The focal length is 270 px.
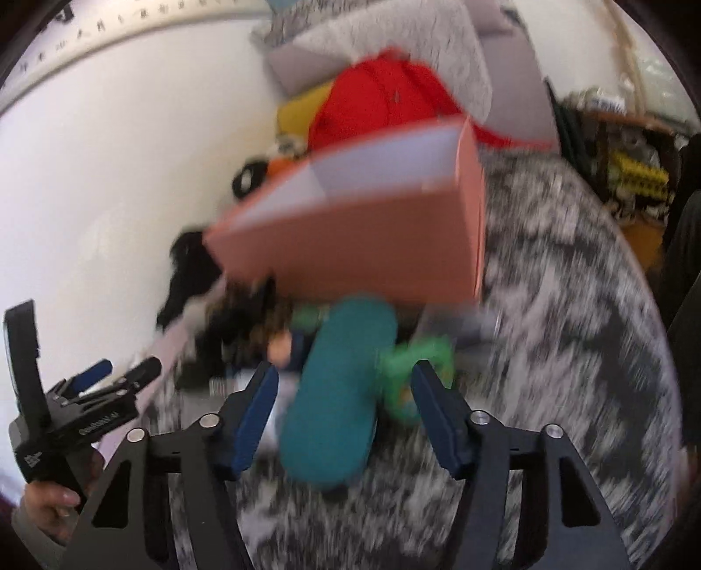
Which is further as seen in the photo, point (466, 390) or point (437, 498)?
point (466, 390)

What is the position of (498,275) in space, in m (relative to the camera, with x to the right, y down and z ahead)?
(0.166, -0.025, 0.255)

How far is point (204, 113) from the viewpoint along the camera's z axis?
60.4 cm

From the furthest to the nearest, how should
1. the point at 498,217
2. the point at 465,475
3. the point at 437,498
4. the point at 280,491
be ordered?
the point at 498,217, the point at 280,491, the point at 437,498, the point at 465,475

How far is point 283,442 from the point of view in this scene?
0.170m

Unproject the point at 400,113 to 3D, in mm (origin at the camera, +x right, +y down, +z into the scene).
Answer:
(137, -449, 535)

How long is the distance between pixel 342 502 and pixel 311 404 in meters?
0.080

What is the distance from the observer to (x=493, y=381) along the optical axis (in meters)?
0.180

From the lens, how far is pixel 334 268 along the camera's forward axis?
26.8 cm

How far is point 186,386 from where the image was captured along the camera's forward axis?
31.4cm

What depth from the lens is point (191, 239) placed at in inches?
23.53

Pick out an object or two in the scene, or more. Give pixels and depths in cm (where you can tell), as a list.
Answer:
- cluttered shelf (630, 167)
- pink box (363, 237): 22.5 cm
- teal oblong case (337, 395): 18.3 cm

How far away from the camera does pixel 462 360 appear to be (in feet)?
0.680

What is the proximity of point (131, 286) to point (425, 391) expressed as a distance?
695 millimetres

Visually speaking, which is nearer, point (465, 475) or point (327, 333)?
point (465, 475)

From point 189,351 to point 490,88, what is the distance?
3.187ft

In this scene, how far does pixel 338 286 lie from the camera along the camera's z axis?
286 mm

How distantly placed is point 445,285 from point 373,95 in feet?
1.935
